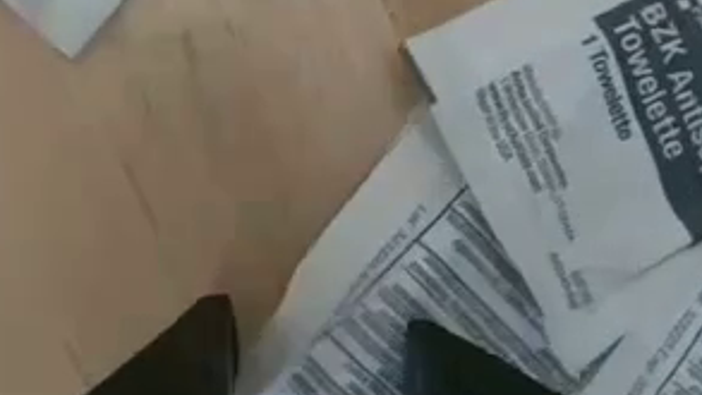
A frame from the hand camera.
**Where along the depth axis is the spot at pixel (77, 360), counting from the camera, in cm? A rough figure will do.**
about 8 cm

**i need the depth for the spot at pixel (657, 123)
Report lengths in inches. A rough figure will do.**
about 4 in

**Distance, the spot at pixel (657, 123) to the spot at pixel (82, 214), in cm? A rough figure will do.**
about 7 cm

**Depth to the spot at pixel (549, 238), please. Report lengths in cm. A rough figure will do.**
about 9 cm

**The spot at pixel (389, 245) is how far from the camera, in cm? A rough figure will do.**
about 9 cm

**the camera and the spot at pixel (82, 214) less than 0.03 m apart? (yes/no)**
no

